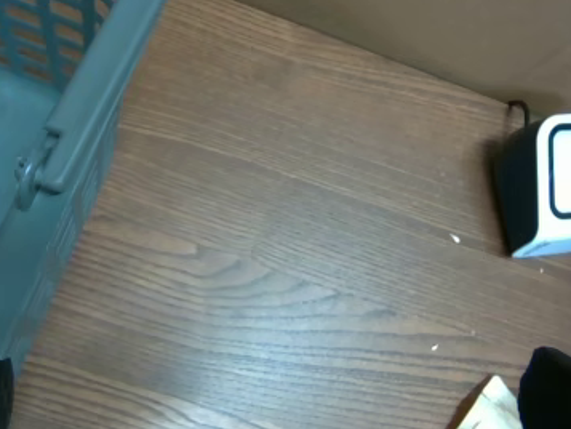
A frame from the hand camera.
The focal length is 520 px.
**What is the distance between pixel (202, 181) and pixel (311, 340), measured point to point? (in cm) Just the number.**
16.8

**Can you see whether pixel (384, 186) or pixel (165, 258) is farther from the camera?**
pixel (384, 186)

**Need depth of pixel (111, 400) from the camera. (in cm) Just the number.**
40.1

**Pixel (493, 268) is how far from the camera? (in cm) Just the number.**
52.0

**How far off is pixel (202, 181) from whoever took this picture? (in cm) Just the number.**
46.5

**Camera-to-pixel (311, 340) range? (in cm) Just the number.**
45.4

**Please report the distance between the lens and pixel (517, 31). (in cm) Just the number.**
48.6

